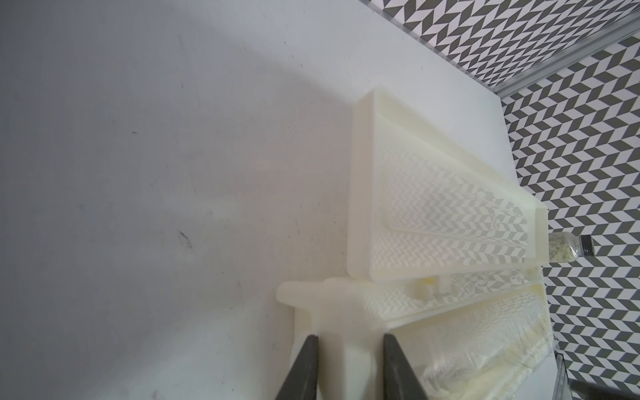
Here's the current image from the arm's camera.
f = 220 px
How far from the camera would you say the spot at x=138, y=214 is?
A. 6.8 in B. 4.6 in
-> B.
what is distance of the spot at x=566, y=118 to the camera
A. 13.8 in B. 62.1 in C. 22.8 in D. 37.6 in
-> C.
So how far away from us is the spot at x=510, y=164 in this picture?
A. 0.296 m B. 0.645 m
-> B.
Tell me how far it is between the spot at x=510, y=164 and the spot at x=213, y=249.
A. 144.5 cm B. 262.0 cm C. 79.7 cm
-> C.
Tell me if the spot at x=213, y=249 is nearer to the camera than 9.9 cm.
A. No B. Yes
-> A.
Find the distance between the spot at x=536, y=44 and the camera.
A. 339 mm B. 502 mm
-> B.
